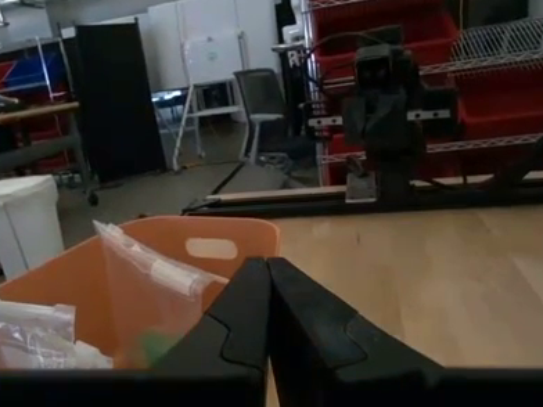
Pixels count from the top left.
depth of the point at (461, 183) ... 30.8 in
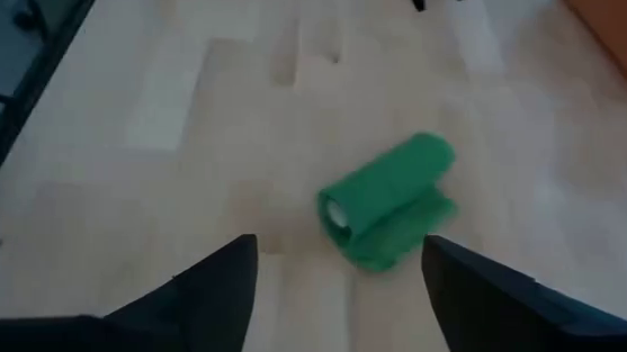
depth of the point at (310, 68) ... 13.6 in
